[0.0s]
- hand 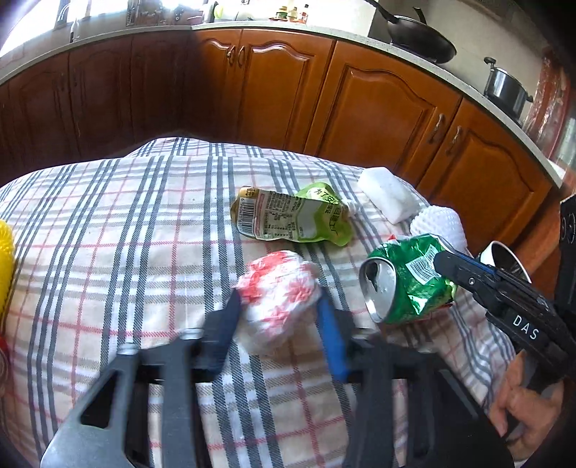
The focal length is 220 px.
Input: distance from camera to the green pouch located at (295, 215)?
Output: 0.197 m
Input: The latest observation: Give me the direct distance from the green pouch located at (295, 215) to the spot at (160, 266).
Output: 0.122 m
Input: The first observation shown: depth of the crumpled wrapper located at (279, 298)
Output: 0.104 m
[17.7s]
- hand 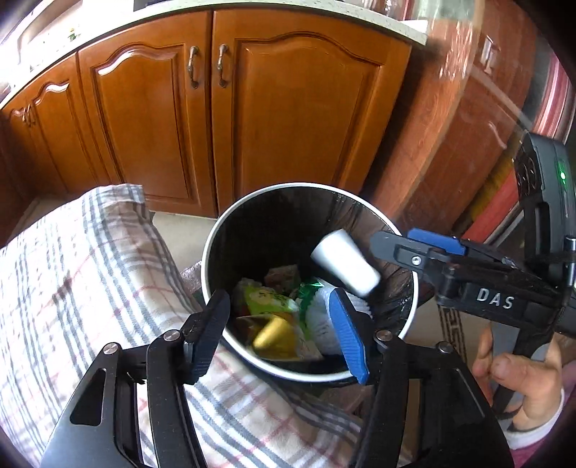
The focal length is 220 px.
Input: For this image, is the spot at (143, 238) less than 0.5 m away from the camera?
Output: yes
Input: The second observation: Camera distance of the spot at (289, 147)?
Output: 0.562 m
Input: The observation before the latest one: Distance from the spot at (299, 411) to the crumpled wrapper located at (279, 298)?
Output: 0.081 m
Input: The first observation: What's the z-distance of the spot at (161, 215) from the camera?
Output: 0.189 m
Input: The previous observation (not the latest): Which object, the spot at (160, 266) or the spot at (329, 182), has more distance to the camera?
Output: the spot at (329, 182)
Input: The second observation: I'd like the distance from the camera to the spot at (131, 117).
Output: 0.479 m
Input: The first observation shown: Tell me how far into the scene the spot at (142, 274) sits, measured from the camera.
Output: 0.147 m
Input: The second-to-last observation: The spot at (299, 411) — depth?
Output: 0.107 m
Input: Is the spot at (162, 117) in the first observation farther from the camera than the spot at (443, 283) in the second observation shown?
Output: yes
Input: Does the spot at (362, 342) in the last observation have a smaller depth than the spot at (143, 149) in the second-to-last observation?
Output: yes
